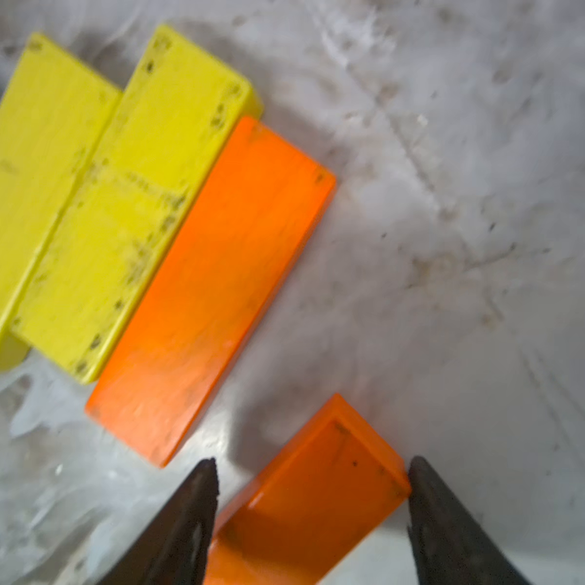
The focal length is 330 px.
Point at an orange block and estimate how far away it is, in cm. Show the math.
Pixel: (263, 200)
Opposite edges: (123, 441), (292, 146)
Size in the image = √((292 - 123)² + (441 - 146)²) = 340 px
Actual size ≈ 8.9 cm
Distance = focal length × actual size / size in the image = 330 × 8.9 / 340 = 8.6 cm
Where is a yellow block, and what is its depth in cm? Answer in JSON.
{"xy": [58, 104], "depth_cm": 8.9}
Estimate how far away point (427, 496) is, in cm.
7.9
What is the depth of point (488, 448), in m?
0.10
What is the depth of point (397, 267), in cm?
9.5
